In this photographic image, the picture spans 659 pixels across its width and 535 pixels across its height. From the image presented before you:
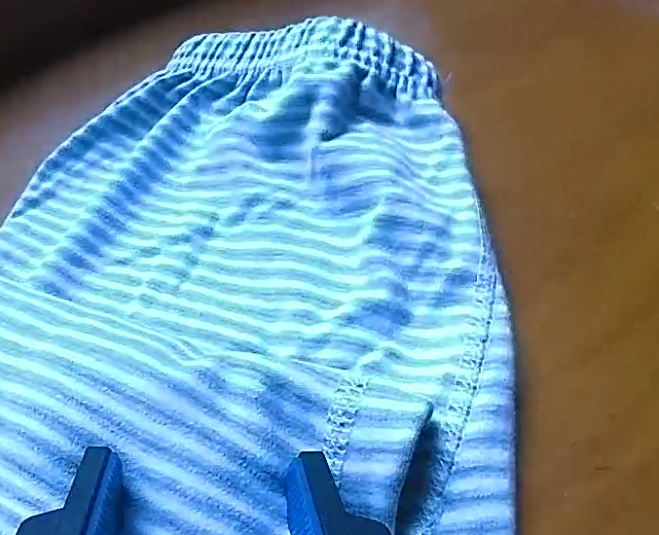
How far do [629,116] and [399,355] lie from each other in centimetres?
19.0

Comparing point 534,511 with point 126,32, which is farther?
point 126,32

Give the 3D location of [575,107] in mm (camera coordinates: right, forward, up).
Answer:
(129, 282, 81)

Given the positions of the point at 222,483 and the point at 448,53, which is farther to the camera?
the point at 448,53

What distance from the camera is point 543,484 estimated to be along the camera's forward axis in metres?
0.159

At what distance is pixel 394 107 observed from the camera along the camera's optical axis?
289 millimetres

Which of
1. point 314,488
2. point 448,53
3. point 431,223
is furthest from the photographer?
point 448,53

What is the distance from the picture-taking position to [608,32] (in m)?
0.333

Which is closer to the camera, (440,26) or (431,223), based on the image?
(431,223)

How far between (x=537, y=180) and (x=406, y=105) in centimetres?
7.8

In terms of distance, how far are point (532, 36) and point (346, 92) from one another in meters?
0.144

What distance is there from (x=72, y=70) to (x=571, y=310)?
1.198ft

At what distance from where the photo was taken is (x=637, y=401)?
173 mm

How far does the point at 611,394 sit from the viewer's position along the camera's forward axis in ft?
0.579

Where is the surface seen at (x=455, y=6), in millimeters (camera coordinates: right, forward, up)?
(91, 373, 174)

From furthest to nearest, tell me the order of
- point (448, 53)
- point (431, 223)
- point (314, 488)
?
point (448, 53), point (431, 223), point (314, 488)

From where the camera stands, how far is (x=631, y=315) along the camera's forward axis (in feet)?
0.642

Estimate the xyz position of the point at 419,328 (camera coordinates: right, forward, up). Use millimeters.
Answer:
(30, 198, -20)

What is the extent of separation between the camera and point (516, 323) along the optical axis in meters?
0.201

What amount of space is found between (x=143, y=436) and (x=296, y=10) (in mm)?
336

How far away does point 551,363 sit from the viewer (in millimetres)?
188

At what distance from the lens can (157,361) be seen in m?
0.168

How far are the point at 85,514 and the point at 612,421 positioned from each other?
15.3 cm
